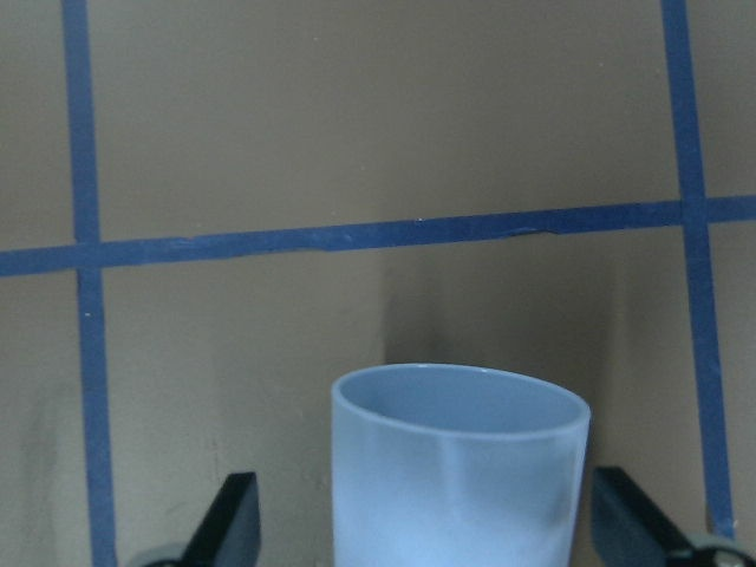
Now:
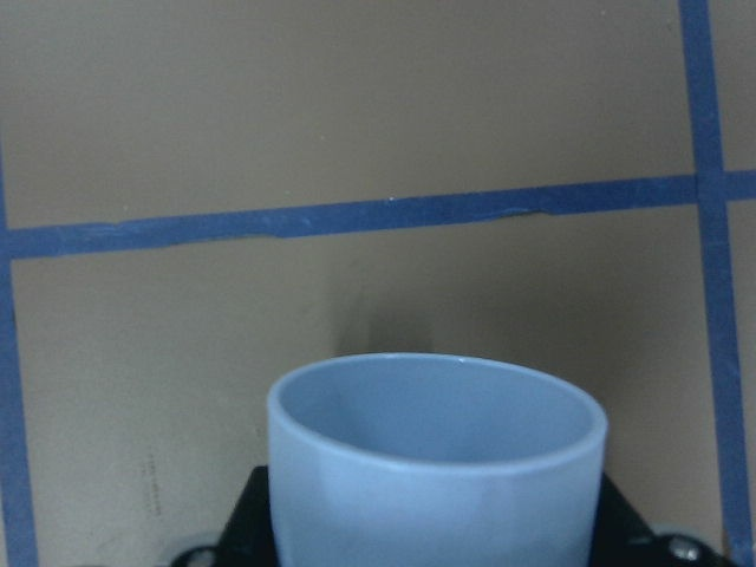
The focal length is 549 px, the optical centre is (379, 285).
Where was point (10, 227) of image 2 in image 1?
[102, 240]
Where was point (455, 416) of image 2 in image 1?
[473, 403]
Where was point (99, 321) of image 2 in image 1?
[174, 319]
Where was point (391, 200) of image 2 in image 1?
[420, 220]
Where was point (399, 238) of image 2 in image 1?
[426, 252]
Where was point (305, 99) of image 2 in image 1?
[348, 136]
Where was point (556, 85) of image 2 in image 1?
[561, 125]
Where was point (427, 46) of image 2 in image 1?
[451, 92]
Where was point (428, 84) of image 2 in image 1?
[451, 124]
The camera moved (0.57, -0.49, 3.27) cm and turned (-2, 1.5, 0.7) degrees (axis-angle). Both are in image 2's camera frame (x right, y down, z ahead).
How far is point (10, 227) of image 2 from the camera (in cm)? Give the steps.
Match in image 1: (102, 240)
Lens distortion: small
Corrected for the turn = (102, 240) rotated by (2, -1.5, -0.7) degrees = (82, 223)
Parallax in x = 82 - 10 = 72 px
Pixels from centre = 82 - 379 = -297 px
Depth = (focal length · move right - pixels from centre · move ahead) / parallax = (549 · 0.57 - (-297) · 3.27) / 72 = (312.93 - (-971.19)) / 72 = 1284.12 / 72 = 17.8 cm
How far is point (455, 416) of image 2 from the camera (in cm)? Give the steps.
Match in image 1: (473, 403)
Lens distortion: small
Corrected for the turn = (473, 403) rotated by (2, -1.5, -0.7) degrees = (459, 382)
Parallax in y = 382 - 416 = -34 px
Pixels from centre = 382 - 285 = 97 px
Depth = (focal length · move down - pixels from centre · move ahead) / parallax = (549 · (-0.49) - 97 · 3.27) / (-34) = (-269.01 - 317.19) / (-34) = -586.2 / (-34) = 17.2 cm
